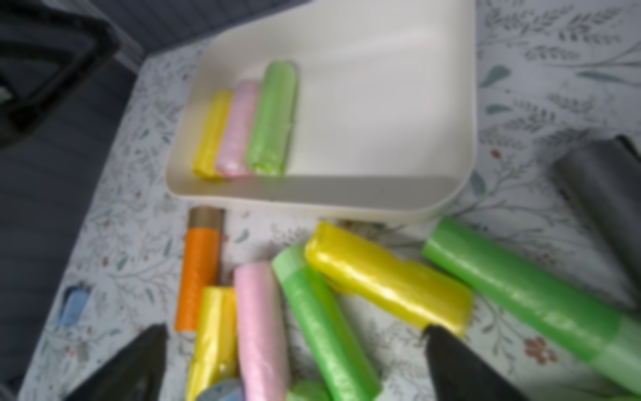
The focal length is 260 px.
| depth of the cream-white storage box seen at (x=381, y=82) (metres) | 0.347 |
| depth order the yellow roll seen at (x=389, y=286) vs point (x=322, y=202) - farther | point (x=322, y=202) |
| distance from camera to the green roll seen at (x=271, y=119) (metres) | 0.337 |
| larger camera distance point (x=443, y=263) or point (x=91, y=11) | point (x=91, y=11) |
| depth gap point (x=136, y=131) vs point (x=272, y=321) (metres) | 0.264 |
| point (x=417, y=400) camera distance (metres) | 0.244 |
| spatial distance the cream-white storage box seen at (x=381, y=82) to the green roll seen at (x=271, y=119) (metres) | 0.150 |
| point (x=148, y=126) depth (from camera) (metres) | 0.524 |
